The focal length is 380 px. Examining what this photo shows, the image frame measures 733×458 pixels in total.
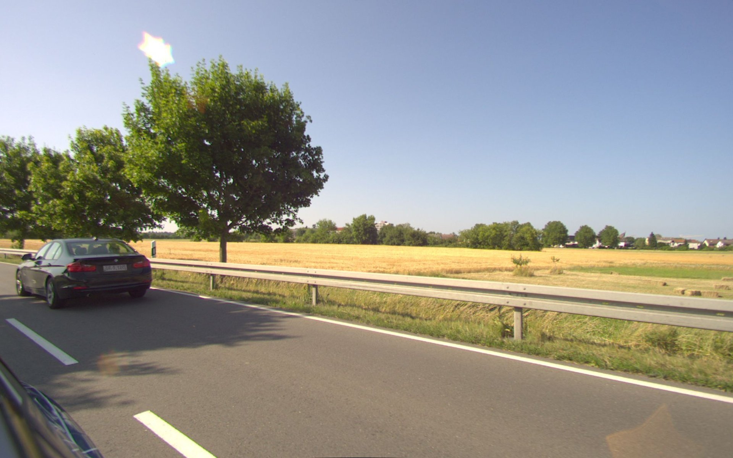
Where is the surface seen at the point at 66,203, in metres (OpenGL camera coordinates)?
(-17.35, 1.37, -22.43)

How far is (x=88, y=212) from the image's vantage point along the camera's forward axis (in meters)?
22.4

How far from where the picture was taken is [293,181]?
48.6ft

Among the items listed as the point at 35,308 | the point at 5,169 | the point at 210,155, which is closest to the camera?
the point at 35,308

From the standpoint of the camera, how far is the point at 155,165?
12202 millimetres

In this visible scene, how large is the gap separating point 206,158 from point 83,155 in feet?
51.7

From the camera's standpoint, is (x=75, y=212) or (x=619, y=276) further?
(x=619, y=276)

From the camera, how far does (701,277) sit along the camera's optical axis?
130 ft

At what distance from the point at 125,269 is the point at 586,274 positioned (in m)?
45.5

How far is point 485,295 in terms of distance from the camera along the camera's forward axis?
24114mm

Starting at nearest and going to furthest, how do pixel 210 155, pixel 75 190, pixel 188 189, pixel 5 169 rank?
pixel 210 155, pixel 188 189, pixel 75 190, pixel 5 169

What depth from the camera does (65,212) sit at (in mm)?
22146

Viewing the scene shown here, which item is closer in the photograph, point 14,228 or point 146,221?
point 146,221

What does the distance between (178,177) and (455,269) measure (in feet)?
99.6

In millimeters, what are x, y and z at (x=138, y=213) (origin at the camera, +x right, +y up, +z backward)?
(-14011, 874, -24008)

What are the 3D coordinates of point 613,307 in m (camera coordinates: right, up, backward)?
(13.60, -4.16, -20.53)

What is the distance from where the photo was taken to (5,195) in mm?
30031

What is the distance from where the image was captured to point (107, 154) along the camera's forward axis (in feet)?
74.2

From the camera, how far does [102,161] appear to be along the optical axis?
23.2 metres

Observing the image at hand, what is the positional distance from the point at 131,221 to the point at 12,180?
14.7 meters

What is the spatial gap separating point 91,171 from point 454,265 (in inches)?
1307

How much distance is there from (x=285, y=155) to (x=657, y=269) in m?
55.7

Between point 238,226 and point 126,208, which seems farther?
point 126,208
